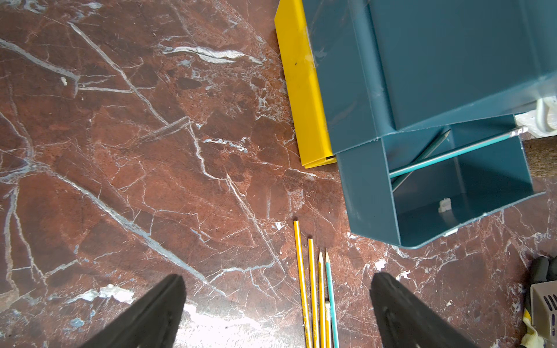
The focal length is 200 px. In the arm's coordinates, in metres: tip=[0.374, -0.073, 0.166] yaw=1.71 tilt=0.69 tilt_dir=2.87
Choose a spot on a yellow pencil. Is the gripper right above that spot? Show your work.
Yellow pencil: pixel (296, 222)
Where the gripper would land: (237, 236)
Gap right in the picture ≈ 0.077 m
Gap up in the picture ≈ 0.014 m
Picture right, in the arm's axes = (cos(yaw), sin(yaw)) = (cos(1.71), sin(1.71)) = (-0.139, 0.990)
Picture up, in the arm's axes = (-sin(yaw), cos(yaw)) = (-0.990, -0.139)
Move = gap right * picture right + gap up * picture up = 0.077 * (-0.139, 0.990) + 0.014 * (-0.990, -0.139) = (-0.025, 0.074) m
Target = tip + move = (0.374, -0.073) + (-0.025, 0.074) = (0.349, 0.001) m
Length of the move = sqrt((-0.025)^2 + 0.074^2) = 0.078 m
Lined up (within 0.02 m)? 0.078 >= 0.02, so no
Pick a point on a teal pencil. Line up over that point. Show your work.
Teal pencil: pixel (327, 260)
Where the gripper would land: (237, 236)
Gap right in the picture ≈ 0.123 m
Gap up in the picture ≈ -0.035 m
Picture right, in the arm's axes = (cos(yaw), sin(yaw)) = (cos(1.71), sin(1.71)) = (-0.139, 0.990)
Picture up, in the arm's axes = (-sin(yaw), cos(yaw)) = (-0.990, -0.139)
Move = gap right * picture right + gap up * picture up = 0.123 * (-0.139, 0.990) + (-0.035) * (-0.990, -0.139) = (0.018, 0.127) m
Target = tip + move = (0.374, -0.073) + (0.018, 0.127) = (0.392, 0.054) m
Length of the move = sqrt(0.018^2 + 0.127^2) = 0.128 m
Lined up already (within 0.02 m)? 0.128 >= 0.02, so no
